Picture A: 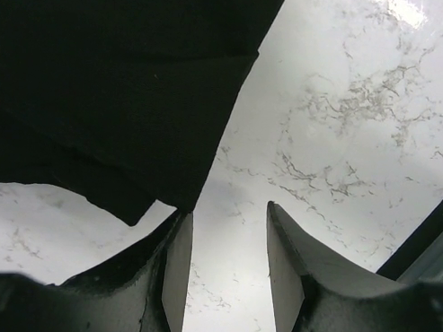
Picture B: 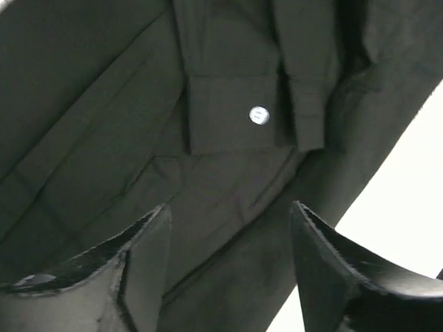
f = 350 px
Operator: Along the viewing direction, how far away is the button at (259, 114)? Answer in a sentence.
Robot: The button at (259, 114) has a depth from the camera of 256 mm.
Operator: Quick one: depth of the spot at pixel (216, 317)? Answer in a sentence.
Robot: The range from the camera to the spot at pixel (216, 317) is 258 mm.
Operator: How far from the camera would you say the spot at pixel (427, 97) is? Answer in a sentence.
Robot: The spot at pixel (427, 97) lies at roughly 324 mm from the camera.
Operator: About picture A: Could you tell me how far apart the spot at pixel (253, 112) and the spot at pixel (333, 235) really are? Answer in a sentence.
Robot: The real-world distance between the spot at pixel (253, 112) and the spot at pixel (333, 235) is approximately 85 mm.
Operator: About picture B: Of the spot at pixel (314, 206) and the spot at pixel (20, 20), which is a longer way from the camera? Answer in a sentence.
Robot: Ranking the spot at pixel (314, 206) and the spot at pixel (20, 20) by depth, the farther comes out as the spot at pixel (314, 206).
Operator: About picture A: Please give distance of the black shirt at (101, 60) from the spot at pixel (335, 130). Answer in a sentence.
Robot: The black shirt at (101, 60) and the spot at pixel (335, 130) sit about 107 mm from each other.
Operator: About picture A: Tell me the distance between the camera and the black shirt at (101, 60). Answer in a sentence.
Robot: Measured from the camera, the black shirt at (101, 60) is 140 mm away.
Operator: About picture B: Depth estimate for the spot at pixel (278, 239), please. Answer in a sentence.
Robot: Measured from the camera, the spot at pixel (278, 239) is 271 mm away.
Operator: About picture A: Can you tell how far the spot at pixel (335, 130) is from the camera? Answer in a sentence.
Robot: Seen from the camera, the spot at pixel (335, 130) lies at a depth of 165 mm.
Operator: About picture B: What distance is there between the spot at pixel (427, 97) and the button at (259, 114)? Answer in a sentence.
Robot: The Euclidean distance from the spot at pixel (427, 97) to the button at (259, 114) measures 182 mm.
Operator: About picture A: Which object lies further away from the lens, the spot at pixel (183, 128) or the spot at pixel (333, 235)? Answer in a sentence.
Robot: Looking at the spot at pixel (183, 128) and the spot at pixel (333, 235), the one further back is the spot at pixel (333, 235).
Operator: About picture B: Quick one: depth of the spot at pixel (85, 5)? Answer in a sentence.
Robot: Looking through the camera, the spot at pixel (85, 5) is about 212 mm away.
